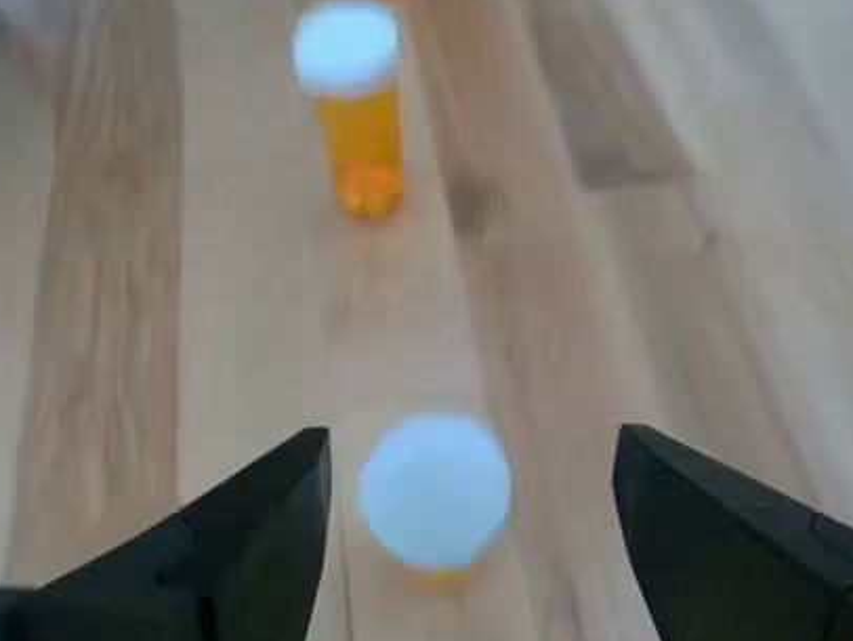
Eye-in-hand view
Hey, can you tell me if the white round cap located at (433,486) is wider than 1 centimetre? True or false? True
With respect to the image's vertical axis, is the orange medicine bottle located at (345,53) displaced down or up from the white round cap located at (433,486)? Up
